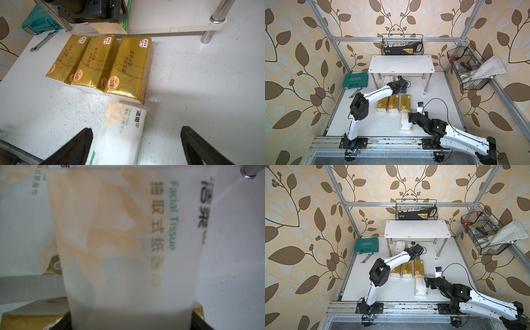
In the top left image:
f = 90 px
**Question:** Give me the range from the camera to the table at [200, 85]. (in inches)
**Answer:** Looks like 9.4 inches.

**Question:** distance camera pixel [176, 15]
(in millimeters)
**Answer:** I'd estimate 256 millimeters.

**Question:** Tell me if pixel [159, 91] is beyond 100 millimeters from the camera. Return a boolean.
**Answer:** true

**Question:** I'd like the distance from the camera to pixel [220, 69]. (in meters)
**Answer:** 0.241 meters or so.

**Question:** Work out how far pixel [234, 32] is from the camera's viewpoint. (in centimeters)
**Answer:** I'd say 27.0 centimeters.

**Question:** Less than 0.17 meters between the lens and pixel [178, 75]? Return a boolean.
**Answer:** false

